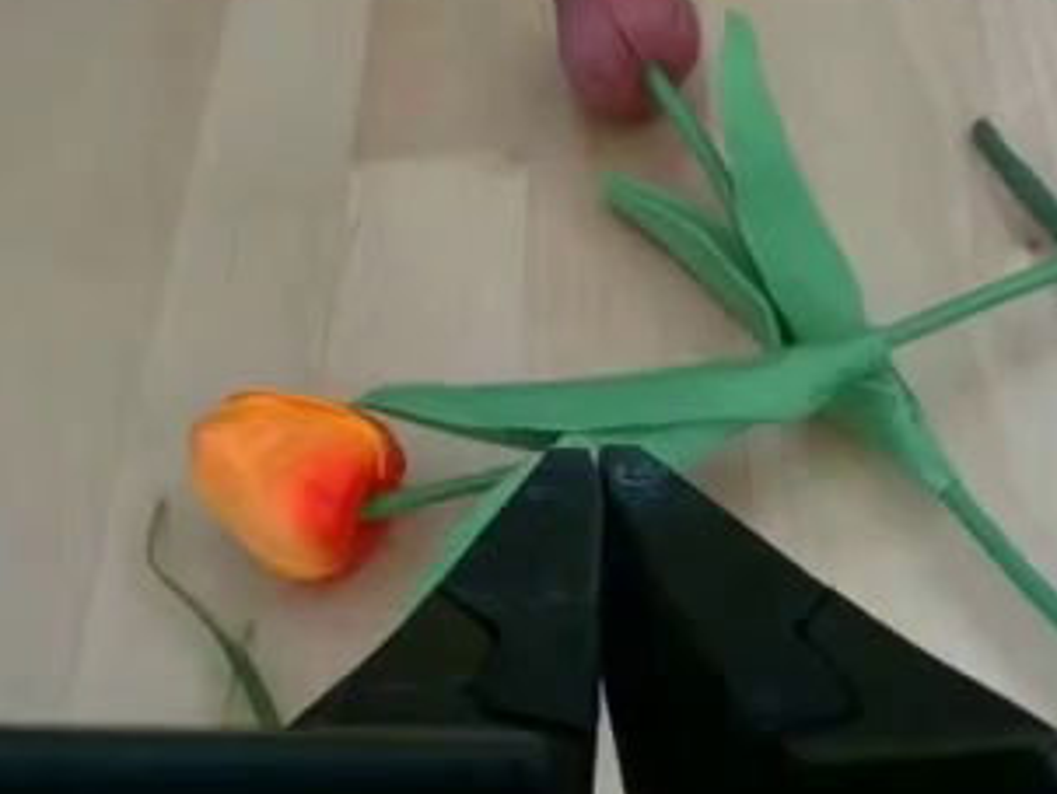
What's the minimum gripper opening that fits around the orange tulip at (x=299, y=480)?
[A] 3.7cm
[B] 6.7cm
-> A
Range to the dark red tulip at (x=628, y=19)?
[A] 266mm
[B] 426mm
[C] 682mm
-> A
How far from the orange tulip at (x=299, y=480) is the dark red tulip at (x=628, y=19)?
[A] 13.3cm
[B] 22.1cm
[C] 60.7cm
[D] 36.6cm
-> A
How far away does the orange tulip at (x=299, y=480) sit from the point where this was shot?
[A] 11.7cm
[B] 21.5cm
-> B
